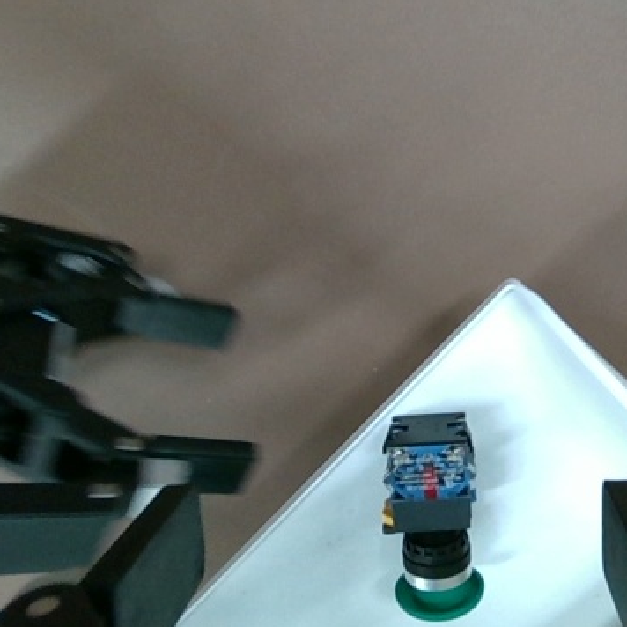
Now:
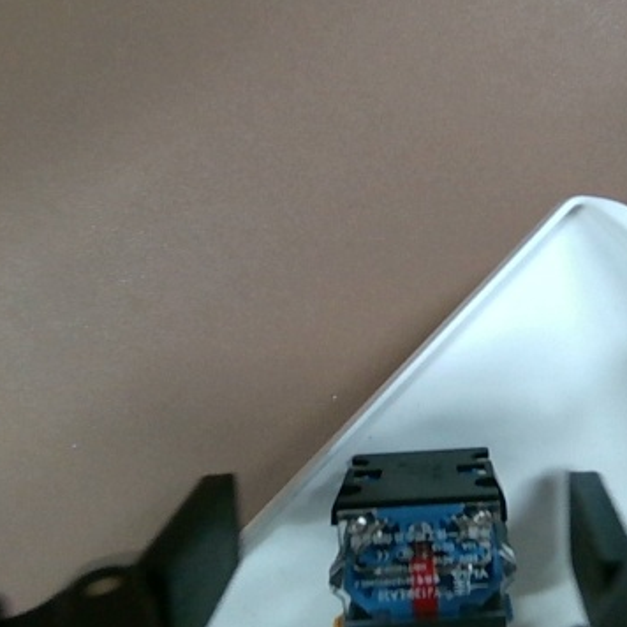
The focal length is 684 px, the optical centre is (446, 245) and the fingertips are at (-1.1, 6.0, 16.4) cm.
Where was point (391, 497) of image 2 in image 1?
[413, 441]
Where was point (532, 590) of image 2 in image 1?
[490, 487]
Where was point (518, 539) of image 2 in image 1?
[480, 460]
